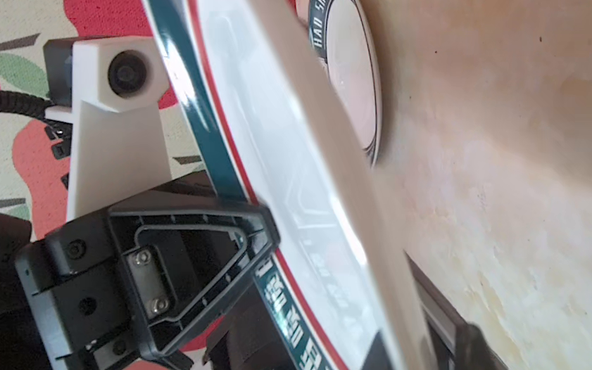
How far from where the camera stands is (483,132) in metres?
0.246

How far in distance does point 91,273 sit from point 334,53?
28.7 cm

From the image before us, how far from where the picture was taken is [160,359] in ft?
0.828

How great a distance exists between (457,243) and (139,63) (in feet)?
0.685

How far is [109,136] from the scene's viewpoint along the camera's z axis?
0.262 m

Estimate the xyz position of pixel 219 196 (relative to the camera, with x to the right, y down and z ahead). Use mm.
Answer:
(-32, 3, 239)

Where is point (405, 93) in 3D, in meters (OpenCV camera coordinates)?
(0.079, -0.062, 0.335)

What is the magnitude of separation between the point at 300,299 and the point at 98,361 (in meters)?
0.092

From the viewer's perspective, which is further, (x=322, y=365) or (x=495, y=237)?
(x=495, y=237)

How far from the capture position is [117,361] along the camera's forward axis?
25.4 cm

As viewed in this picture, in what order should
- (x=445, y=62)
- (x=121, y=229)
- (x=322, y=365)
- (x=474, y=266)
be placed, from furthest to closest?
1. (x=474, y=266)
2. (x=445, y=62)
3. (x=121, y=229)
4. (x=322, y=365)

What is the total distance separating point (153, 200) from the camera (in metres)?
0.242

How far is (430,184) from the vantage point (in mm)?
327

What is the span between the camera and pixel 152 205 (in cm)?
23.7

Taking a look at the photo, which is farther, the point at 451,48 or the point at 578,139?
the point at 451,48

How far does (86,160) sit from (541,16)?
0.220 meters

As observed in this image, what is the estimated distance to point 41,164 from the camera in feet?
2.180

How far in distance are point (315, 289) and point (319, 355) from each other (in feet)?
0.105

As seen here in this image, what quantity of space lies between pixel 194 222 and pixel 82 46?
94 millimetres

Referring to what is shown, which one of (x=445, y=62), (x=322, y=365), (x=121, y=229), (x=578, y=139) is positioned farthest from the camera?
(x=445, y=62)

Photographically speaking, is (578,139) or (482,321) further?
(482,321)

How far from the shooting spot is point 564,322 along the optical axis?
0.217 m

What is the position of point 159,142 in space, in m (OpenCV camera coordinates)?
(-0.068, -0.024, 0.276)
